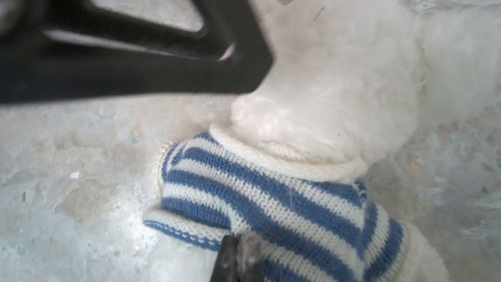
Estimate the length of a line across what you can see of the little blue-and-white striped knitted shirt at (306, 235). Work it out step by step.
Actual span ~ 13.5 cm
Opposite edges: (161, 186), (413, 272)
Apparent span = sqrt((413 - 161)**2 + (272 - 186)**2) = 266 px
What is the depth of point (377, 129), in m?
0.105
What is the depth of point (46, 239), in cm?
20.5
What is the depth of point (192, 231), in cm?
10.1
